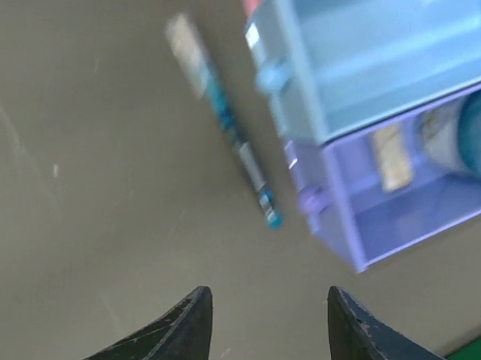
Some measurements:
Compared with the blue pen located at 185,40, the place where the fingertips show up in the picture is lower.
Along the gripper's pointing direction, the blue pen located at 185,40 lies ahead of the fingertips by 6.7 in.
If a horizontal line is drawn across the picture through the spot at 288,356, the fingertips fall above it.
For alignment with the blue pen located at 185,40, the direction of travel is left.
